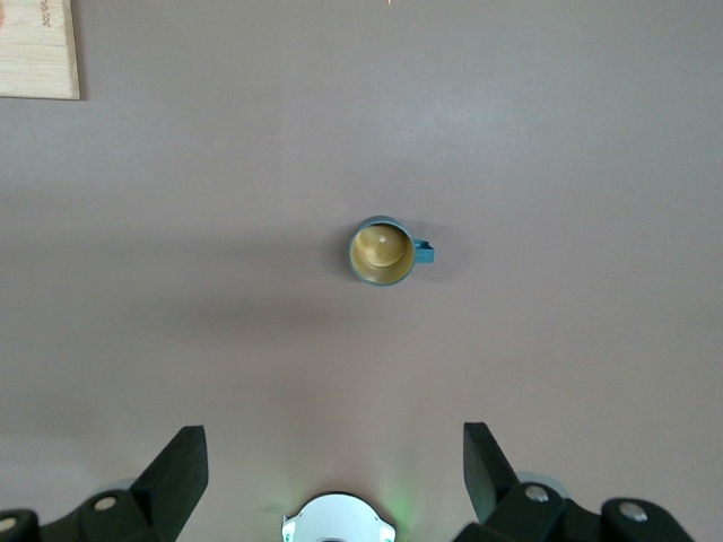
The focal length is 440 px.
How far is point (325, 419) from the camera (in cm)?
69.1
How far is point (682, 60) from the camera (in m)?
0.553
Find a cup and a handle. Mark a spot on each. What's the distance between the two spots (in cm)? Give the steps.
Cup: pixel (385, 253), depth ≈ 62.2 cm
Handle: pixel (423, 248), depth ≈ 59.9 cm
Gap in the image plane ≈ 5.0 cm
Depth gap = 62.2 − 59.9 = 2.3 cm
Distance = √(gap in the image plane² + depth gap²) = √(5.0² + 2.3²) = 5.5 cm
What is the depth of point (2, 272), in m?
0.653
